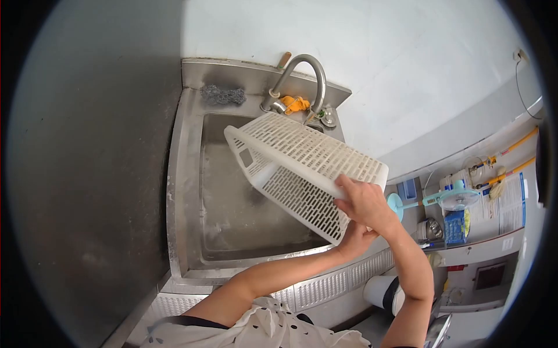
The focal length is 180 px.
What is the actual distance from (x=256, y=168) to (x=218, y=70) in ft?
1.384

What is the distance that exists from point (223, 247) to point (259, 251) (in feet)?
0.518

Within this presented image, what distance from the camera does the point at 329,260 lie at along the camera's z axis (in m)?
0.291

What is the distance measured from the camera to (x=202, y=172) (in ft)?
2.499

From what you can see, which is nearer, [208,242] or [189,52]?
[189,52]

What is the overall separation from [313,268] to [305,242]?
55.1 centimetres

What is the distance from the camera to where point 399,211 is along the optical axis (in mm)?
2052

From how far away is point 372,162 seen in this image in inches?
16.03

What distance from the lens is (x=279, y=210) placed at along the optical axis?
81.9 centimetres

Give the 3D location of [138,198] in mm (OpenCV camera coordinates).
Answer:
(-278, 68, 272)

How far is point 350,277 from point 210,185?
168.1 cm

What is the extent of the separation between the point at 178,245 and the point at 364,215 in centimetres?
47.6

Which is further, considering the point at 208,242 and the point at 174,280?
the point at 208,242

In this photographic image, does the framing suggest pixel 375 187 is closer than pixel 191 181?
Yes

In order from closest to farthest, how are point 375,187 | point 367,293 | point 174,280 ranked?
1. point 375,187
2. point 174,280
3. point 367,293

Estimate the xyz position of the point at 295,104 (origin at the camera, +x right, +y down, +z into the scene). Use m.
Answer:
(0.072, -0.250, 0.714)

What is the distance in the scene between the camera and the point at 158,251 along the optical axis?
14.32 inches

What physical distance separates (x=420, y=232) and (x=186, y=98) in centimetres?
348.1

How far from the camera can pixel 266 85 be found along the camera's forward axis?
0.648 meters

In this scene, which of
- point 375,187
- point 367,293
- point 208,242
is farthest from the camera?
point 367,293

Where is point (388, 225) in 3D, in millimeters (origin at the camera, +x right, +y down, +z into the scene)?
(181, 100, 239)

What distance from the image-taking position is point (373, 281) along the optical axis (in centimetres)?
148.1

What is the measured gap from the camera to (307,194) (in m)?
0.724
